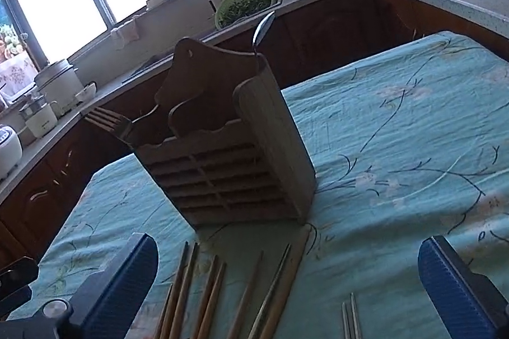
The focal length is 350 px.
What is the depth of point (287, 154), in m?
0.284
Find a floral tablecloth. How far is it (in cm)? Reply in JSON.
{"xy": [475, 149], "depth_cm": 26.7}
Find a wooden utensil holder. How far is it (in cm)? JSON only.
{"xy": [233, 160], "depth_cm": 26.9}
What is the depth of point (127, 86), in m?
1.459
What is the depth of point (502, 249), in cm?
17.9
